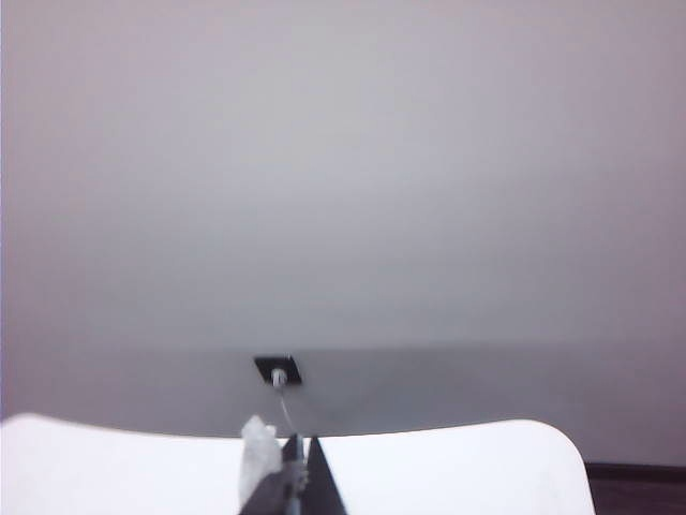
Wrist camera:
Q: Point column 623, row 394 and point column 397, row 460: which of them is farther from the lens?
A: point column 623, row 394
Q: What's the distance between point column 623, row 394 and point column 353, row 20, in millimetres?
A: 806mm
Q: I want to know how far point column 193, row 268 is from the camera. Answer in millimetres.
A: 911mm
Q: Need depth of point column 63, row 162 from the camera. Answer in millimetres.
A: 812mm
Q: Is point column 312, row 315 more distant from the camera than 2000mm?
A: no
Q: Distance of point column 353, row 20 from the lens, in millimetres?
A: 578mm
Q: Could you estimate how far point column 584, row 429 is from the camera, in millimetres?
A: 1007mm
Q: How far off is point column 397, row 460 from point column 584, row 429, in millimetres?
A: 679mm
